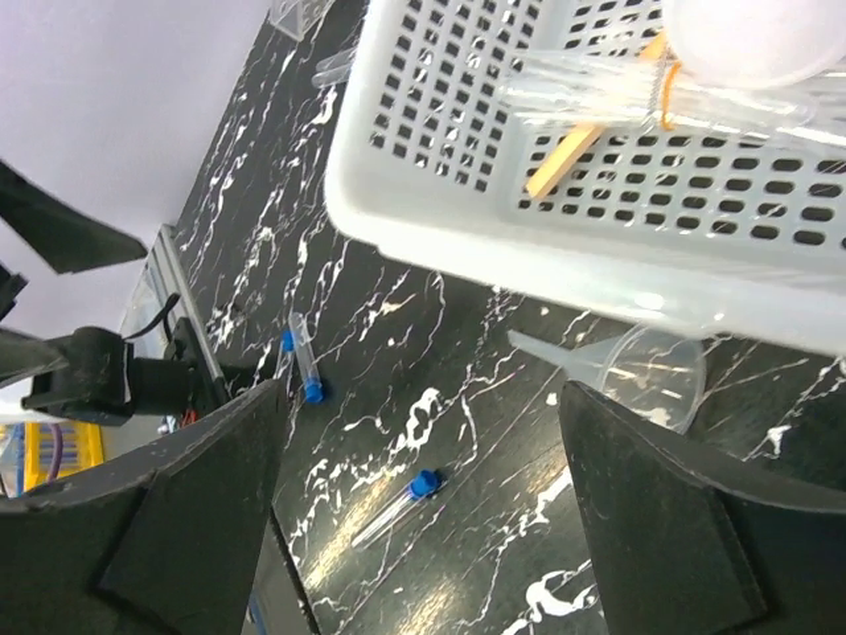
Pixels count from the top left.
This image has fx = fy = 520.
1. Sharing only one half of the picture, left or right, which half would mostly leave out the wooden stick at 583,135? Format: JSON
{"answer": "left"}
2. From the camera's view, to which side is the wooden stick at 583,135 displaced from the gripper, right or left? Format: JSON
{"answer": "right"}
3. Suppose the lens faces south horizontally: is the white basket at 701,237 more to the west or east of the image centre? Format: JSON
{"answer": "west"}
